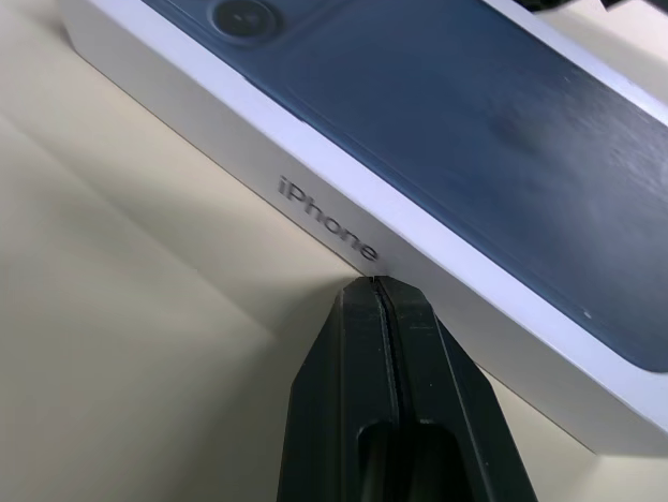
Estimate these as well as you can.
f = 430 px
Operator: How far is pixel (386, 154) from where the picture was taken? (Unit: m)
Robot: 0.091
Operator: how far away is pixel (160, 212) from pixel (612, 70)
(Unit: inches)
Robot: 5.2
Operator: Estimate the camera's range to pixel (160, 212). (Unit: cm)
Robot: 10.3
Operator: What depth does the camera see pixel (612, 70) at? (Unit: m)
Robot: 0.120
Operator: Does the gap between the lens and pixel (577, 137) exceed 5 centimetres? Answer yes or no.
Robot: yes
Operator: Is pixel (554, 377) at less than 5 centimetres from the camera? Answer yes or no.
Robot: no
